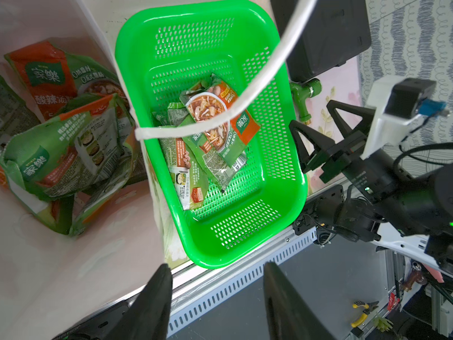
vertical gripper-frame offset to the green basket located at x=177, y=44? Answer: Go 113 mm up.
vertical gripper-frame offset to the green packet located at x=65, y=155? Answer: Go 3 mm up.
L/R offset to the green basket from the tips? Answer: Just about 66 mm left.
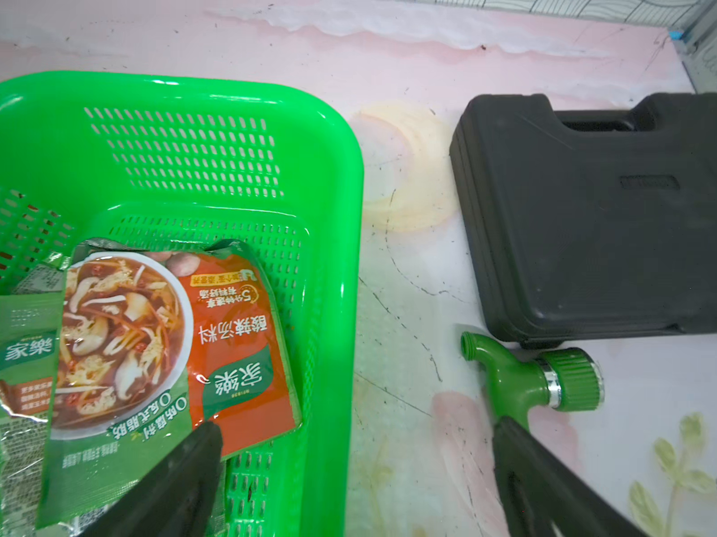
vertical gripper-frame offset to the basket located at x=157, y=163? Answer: Go 47 mm up.
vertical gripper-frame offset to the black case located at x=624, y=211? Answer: Go 24 mm up.
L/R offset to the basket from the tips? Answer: Just about 156 mm left.
